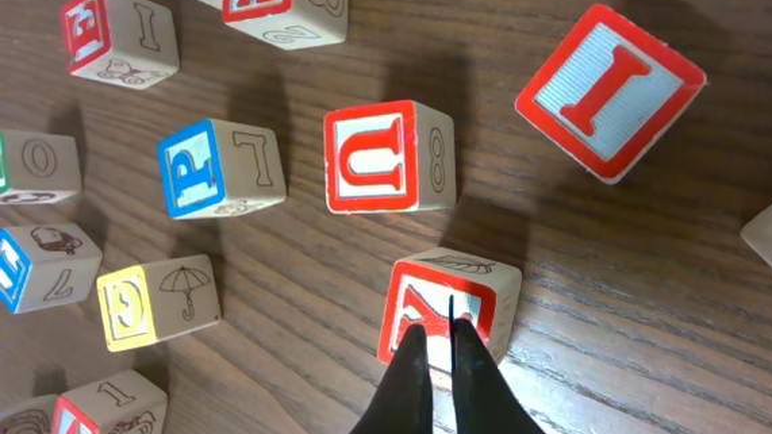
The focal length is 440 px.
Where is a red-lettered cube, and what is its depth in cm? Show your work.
Location: (609, 93)
Edges: (563, 149), (653, 38)
Apparent size = √((653 − 563)² + (149 − 38)²) = 143 px
Real size ≈ 3.0 cm
Depth = focal length × real size ÷ apparent size = 440 × 3.0 ÷ 143 = 9.2 cm
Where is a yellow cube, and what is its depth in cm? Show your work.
Location: (157, 295)
Edges: (151, 263), (166, 338)
Apparent size = √((166 − 151)² + (338 − 263)²) = 76 px
Real size ≈ 2.9 cm
Depth = focal length × real size ÷ apparent size = 440 × 2.9 ÷ 76 = 16.8 cm
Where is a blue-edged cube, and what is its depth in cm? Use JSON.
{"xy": [221, 166], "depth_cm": 14.7}
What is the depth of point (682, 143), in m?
0.118
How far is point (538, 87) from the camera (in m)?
0.104
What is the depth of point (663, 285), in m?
0.121
